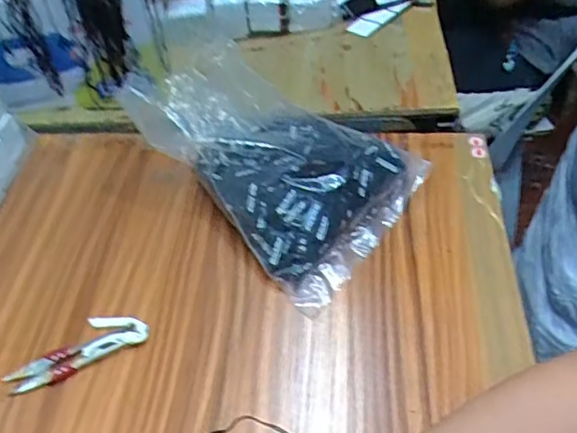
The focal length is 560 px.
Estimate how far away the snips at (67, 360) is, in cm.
43.6
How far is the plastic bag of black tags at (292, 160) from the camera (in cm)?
54.6
